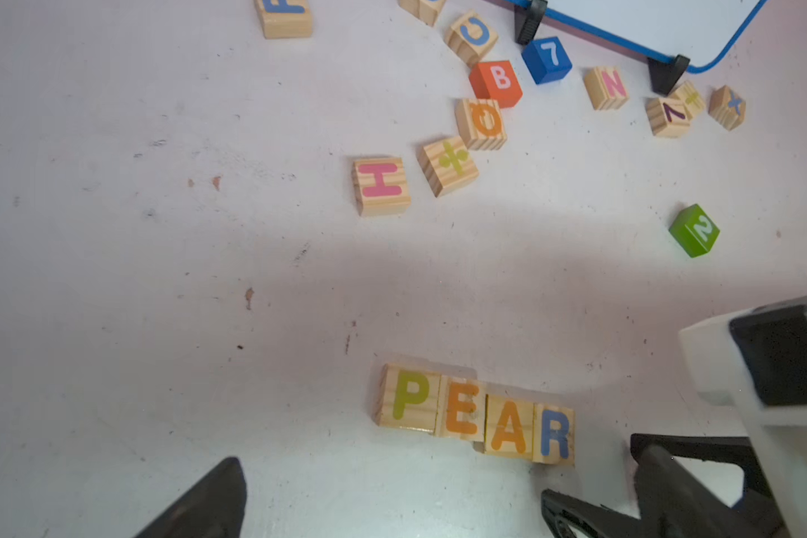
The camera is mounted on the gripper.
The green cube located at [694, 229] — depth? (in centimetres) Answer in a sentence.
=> In camera coordinates, the green cube located at [694, 229] has a depth of 30.3 cm.
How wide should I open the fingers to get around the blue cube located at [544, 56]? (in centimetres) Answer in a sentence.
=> The blue cube located at [544, 56] has a width of 3.2 cm.
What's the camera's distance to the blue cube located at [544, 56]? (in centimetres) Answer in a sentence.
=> From the viewpoint of this photo, the blue cube located at [544, 56] is 29.7 cm away.
